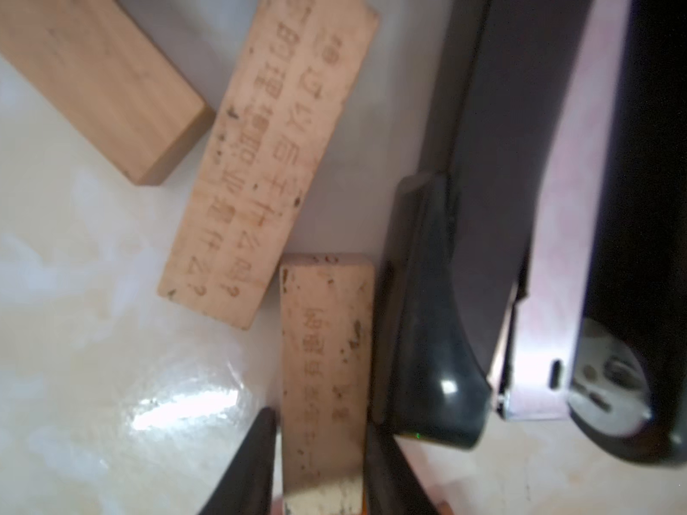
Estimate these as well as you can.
- From this vantage point, how far off is the spot at pixel (111, 178)? Answer in inches.
- 2.8 inches
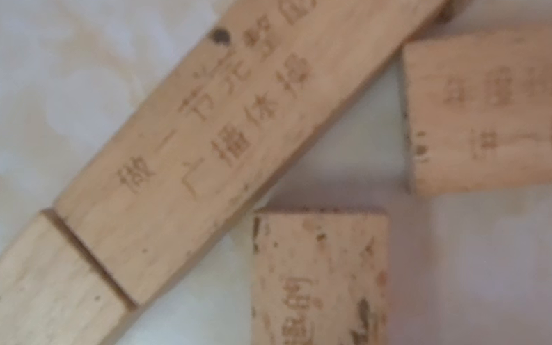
- From this vantage point, how far off is the spot at pixel (147, 23)? Answer in inches.
- 3.9 inches
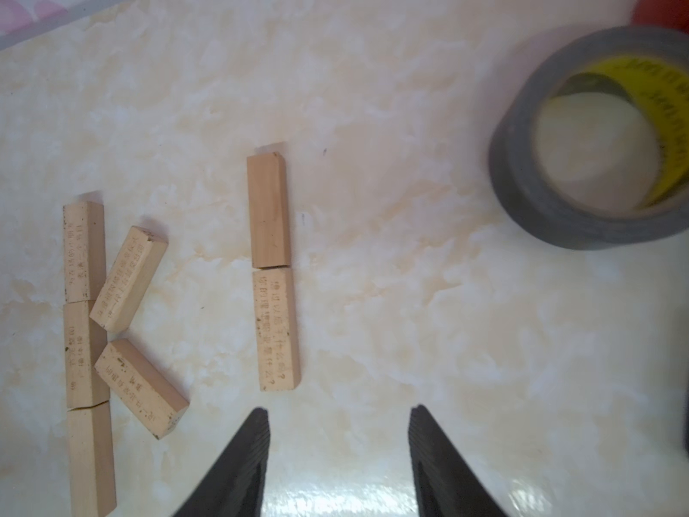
- From this vantage point, how far off is the spot at pixel (332, 398)? Answer in inches.
- 7.8 inches
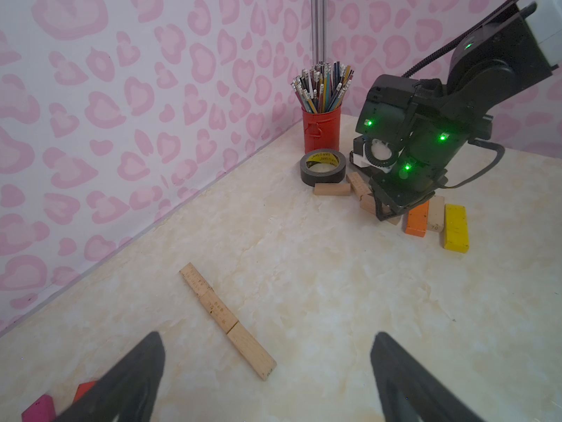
- From this vantage point, how far off is the spot at pixel (1, 390)? Answer in inches.
- 13.1 inches
